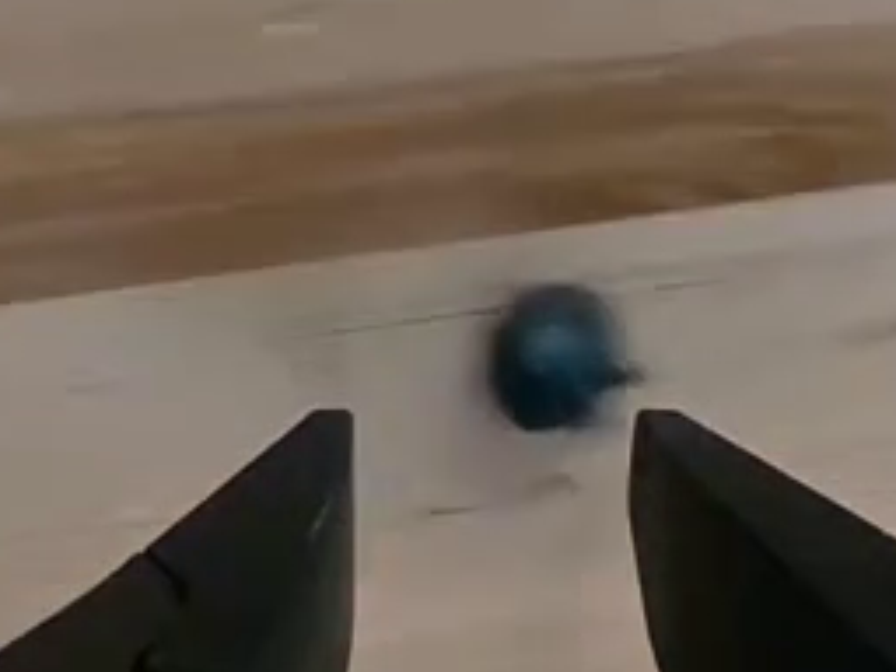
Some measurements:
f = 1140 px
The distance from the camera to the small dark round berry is 118 millimetres.
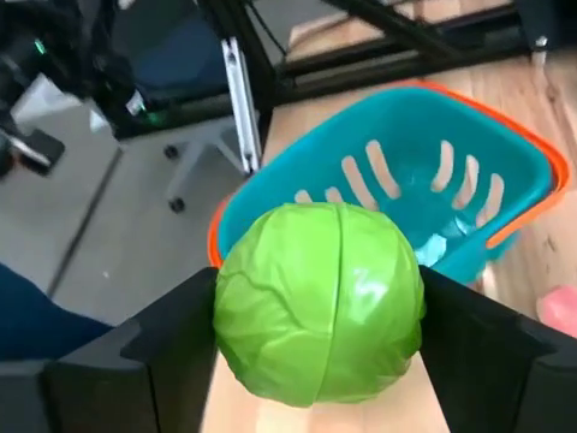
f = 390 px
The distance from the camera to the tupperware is 261 millimetres.
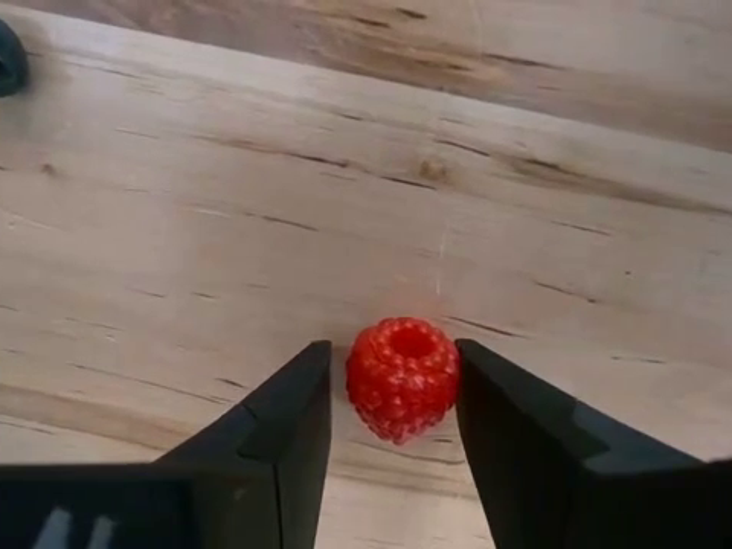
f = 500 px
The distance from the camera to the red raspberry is 96 millimetres.
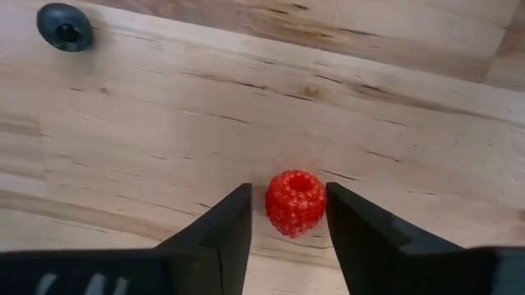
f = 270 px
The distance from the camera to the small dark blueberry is 88 millimetres.
